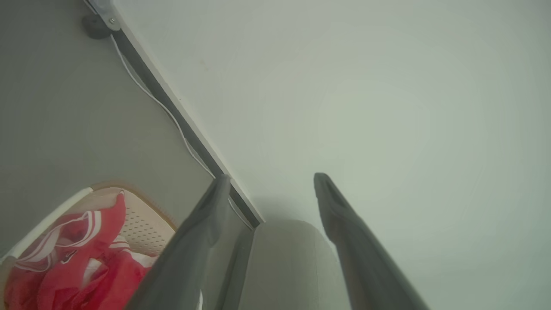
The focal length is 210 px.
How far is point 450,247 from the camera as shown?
891 millimetres

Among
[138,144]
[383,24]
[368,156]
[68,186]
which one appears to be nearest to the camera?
[68,186]

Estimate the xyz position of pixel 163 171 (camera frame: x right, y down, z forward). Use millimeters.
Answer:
(-346, 25, 636)

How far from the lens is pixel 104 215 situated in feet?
0.984

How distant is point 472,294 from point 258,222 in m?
1.242

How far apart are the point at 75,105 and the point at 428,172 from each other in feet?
3.353

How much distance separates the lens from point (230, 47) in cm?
57.4

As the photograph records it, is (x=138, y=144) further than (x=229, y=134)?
No

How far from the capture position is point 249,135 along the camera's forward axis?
735mm

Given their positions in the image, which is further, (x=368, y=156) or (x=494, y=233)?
(x=494, y=233)

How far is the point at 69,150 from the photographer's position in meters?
0.424

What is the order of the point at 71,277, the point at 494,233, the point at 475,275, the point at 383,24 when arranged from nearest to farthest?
1. the point at 71,277
2. the point at 383,24
3. the point at 494,233
4. the point at 475,275

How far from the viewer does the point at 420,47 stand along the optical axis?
1.668 ft

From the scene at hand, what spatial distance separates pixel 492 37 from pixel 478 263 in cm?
97.7

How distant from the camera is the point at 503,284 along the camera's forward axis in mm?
977

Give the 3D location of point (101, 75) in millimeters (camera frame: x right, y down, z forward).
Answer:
(-465, -233, 533)

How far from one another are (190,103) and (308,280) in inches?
25.85

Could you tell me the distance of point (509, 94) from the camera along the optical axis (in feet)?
1.737

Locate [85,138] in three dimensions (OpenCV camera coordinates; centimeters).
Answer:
(-43.7, -5.5, 45.9)

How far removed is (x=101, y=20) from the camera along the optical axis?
0.514 meters

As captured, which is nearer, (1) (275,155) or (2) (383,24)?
(2) (383,24)

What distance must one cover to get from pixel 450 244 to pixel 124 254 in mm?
1163

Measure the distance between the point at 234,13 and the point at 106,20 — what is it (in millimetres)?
343
